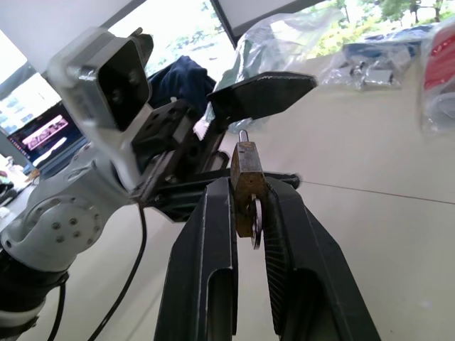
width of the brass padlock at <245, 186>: 11mm
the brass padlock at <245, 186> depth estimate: 86mm
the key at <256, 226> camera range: 81mm
